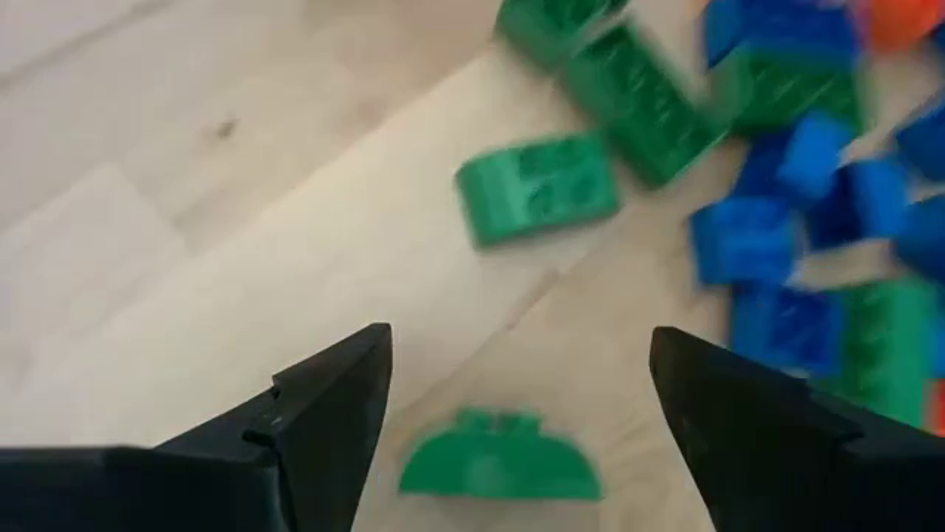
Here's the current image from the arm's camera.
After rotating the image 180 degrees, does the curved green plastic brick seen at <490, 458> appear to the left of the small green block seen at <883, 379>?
No
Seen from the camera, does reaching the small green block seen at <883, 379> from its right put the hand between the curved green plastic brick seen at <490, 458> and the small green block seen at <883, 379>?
No
